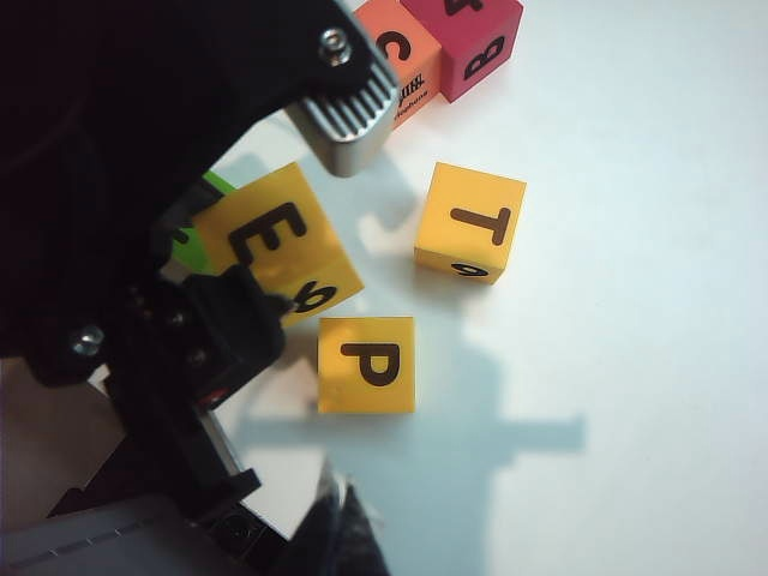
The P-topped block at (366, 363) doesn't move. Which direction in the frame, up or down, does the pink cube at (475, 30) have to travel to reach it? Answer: Down
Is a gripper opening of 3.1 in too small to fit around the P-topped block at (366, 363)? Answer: No
